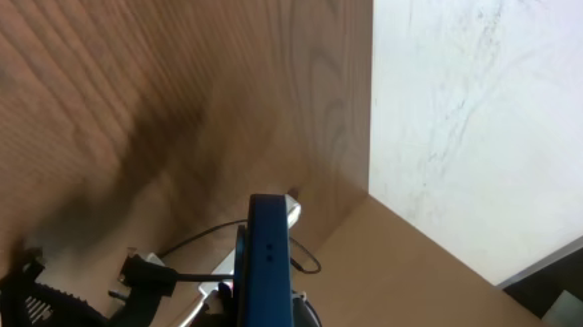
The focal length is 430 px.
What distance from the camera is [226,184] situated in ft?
1.75

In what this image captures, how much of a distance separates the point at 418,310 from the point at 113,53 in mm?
915

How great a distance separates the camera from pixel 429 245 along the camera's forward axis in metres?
1.06

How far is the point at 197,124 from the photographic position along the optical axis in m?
0.41

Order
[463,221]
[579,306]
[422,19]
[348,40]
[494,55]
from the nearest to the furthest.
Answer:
[494,55]
[422,19]
[348,40]
[463,221]
[579,306]

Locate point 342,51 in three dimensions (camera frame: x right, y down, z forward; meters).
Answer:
(0.064, -0.142, 0.555)

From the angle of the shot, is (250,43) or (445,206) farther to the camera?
(445,206)

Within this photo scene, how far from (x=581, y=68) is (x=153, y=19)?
0.38m

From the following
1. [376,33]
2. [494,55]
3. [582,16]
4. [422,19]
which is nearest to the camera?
[582,16]

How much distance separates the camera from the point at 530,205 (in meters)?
0.65

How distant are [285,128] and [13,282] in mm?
348

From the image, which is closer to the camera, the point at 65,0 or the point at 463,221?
the point at 65,0

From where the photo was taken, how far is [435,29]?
0.50 metres

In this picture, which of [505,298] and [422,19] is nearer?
[422,19]

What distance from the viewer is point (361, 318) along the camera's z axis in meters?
1.01

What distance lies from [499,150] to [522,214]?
0.15 m

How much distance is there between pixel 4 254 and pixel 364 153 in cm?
70.0

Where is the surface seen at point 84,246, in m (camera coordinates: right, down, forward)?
(-0.195, 0.078, 0.392)

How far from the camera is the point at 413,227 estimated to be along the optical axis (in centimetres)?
108.6

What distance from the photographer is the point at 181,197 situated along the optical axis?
1.549ft

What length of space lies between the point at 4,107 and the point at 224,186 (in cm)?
30.0

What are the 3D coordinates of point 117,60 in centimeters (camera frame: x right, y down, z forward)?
(-12.3, -7.3, 29.8)

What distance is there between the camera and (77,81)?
0.28 metres
